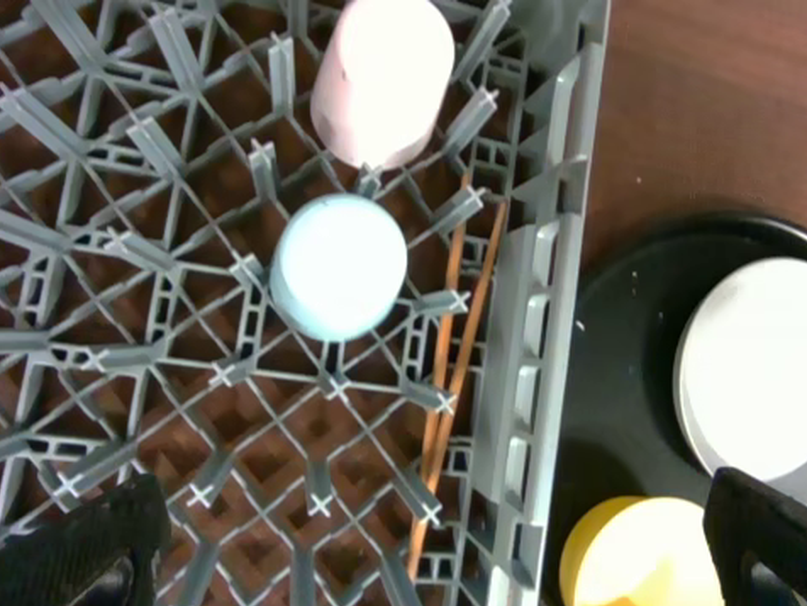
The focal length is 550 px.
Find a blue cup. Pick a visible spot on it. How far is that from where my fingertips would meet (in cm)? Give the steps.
Where the fingertips would meet: pixel (435, 501), depth: about 9.5 cm
Blue cup: pixel (338, 267), depth: about 24.6 cm
Ahead = object depth - fingertip depth = 24.6 - 9.5 = 15.1 cm
Right of the fingertips: about -4.5 cm
Down from the fingertips: about -5.1 cm
Distance = sqrt(ahead^2 + right^2 + down^2) = sqrt(15.1^2 + (-4.5)^2 + (-5.1)^2) = 16.6 cm
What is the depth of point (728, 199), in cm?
43.6
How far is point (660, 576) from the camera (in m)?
0.39
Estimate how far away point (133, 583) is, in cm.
8.5
